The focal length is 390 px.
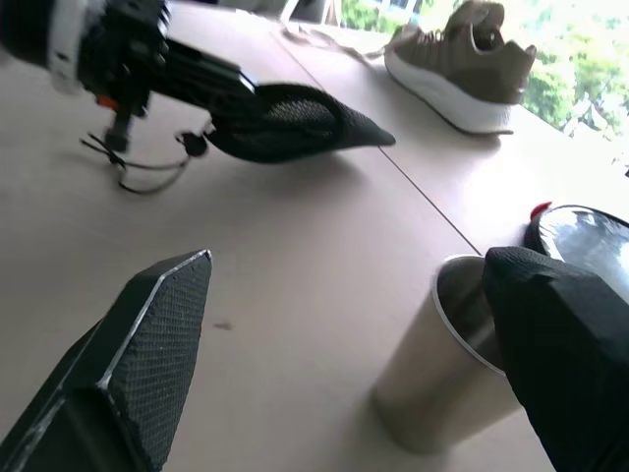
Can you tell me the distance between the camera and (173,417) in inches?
2.96

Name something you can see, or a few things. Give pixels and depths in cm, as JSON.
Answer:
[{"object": "cup", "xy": [442, 363], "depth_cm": 14.8}]

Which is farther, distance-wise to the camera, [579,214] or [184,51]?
[579,214]

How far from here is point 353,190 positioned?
1.085ft

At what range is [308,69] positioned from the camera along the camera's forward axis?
0.490 meters

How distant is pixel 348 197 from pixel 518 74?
294 mm

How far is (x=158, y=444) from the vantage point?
6.8 centimetres

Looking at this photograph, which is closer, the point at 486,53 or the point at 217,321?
the point at 217,321

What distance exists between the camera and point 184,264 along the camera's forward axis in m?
0.086

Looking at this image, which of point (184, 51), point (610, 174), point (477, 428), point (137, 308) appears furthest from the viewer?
point (610, 174)

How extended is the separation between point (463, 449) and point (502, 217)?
24.0 cm

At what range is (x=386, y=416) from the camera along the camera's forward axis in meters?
0.191

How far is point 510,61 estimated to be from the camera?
440 mm

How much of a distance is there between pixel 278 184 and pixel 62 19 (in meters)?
0.165

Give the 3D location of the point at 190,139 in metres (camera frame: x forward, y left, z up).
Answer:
(0.265, 0.081, 0.067)

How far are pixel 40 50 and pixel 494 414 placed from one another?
0.268 m

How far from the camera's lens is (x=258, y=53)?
482 millimetres

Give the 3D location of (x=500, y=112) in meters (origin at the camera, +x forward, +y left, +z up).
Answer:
(0.467, -0.231, 0.150)
